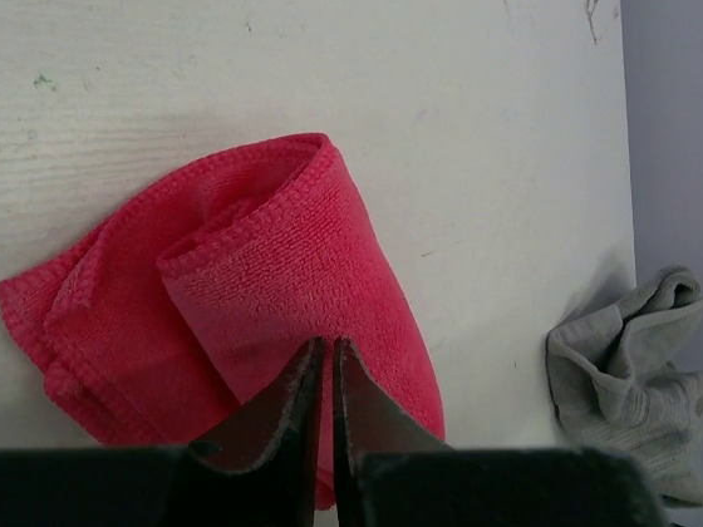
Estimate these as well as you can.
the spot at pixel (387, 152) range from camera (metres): 0.269
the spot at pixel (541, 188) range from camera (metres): 0.403
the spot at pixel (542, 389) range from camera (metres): 0.413
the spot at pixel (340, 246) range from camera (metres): 0.147
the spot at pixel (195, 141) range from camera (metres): 0.191
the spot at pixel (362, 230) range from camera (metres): 0.156
